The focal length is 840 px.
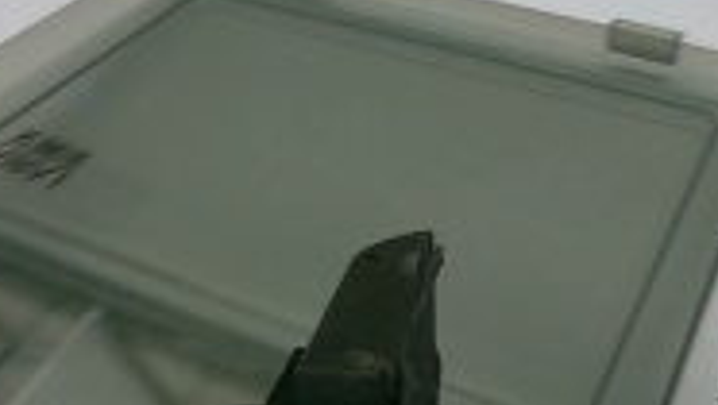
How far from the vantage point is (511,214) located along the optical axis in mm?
209

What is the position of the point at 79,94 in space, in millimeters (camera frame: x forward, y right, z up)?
(261, -78, 31)

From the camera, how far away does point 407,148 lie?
230 millimetres

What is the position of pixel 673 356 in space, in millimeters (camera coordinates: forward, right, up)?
(169, 67, -33)

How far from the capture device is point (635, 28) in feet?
0.778

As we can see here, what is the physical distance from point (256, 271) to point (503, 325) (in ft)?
0.205

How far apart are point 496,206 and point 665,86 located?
0.063m

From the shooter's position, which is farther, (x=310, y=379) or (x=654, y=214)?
(x=654, y=214)

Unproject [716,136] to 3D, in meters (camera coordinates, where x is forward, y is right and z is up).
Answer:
(0.212, 0.095, 0.018)

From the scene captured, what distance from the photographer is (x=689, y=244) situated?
0.193 m

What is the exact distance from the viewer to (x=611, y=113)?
224 mm

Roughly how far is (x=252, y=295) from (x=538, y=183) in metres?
0.077

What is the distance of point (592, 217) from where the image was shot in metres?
0.203

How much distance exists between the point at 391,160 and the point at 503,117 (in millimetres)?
34

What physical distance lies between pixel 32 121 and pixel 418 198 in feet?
0.361

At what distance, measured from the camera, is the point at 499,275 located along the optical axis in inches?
7.74

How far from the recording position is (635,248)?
7.66 inches

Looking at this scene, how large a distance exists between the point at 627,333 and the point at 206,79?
14.7 cm

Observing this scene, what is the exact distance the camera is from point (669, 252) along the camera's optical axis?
192mm

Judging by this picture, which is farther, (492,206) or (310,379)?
(492,206)
